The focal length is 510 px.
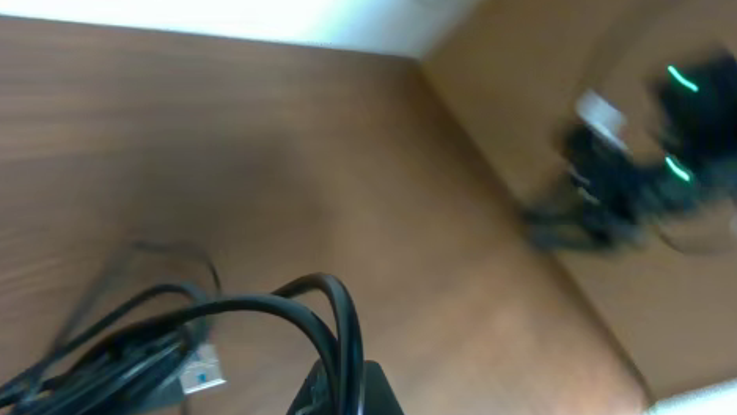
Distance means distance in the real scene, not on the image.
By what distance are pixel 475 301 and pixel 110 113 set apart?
0.499m

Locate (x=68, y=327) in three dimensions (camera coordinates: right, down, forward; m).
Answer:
(-0.195, 0.078, 0.326)

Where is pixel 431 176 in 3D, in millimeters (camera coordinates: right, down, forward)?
(99, -49, 817)

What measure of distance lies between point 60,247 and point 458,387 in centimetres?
42.2

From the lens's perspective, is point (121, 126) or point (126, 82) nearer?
point (121, 126)

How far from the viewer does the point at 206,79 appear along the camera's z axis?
562mm

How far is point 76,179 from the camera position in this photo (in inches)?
15.20

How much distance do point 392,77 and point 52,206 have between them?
2.189ft

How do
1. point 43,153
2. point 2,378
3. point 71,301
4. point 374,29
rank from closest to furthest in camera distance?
point 2,378, point 71,301, point 43,153, point 374,29

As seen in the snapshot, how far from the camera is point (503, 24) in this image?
985 millimetres

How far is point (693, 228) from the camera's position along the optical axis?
2.885ft

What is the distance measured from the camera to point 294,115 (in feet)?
2.113

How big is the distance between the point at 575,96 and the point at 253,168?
0.664m

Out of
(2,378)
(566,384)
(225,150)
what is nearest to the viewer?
(2,378)

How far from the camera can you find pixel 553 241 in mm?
522

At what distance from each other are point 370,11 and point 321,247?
0.434 m

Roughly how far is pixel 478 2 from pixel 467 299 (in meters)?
0.617

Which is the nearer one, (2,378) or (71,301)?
(2,378)

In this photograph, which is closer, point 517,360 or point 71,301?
point 71,301

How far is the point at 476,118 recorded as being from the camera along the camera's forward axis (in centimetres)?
104.9

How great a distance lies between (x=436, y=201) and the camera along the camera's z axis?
77.7cm

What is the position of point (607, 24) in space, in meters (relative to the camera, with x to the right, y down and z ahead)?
(0.415, -0.319, 0.891)

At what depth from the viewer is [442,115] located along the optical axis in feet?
3.292
